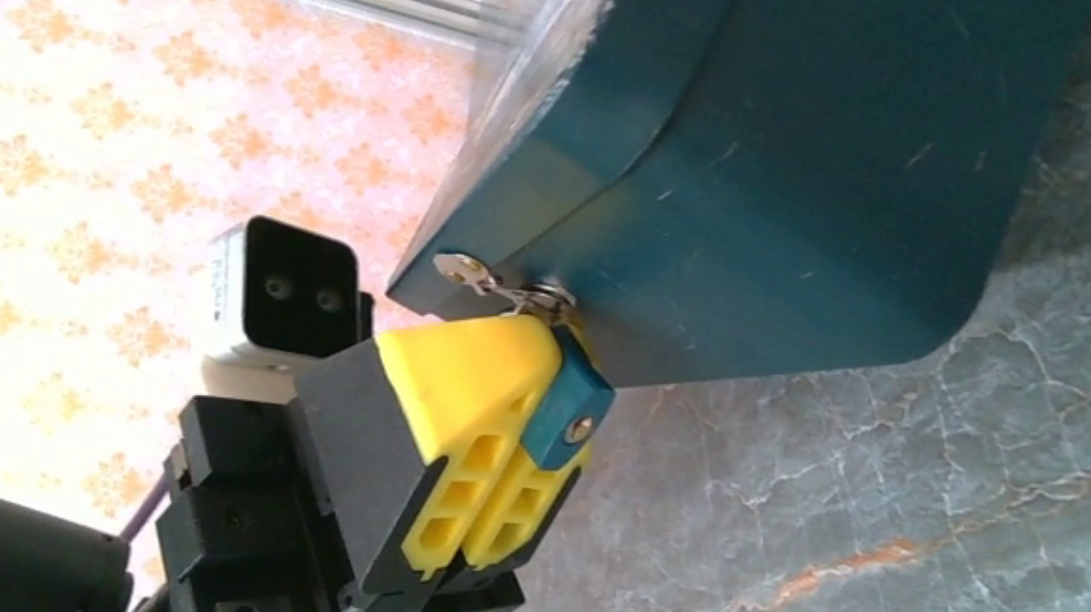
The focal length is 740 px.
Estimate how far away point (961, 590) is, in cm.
15.7
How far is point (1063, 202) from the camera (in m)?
0.15
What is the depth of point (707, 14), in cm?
10.2
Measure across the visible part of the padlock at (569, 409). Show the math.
Real size ≈ 2.9 cm
Edges: (552, 470), (586, 356)
Size in the image = sqrt((586 - 552)^2 + (470 - 356)^2) = 119 px
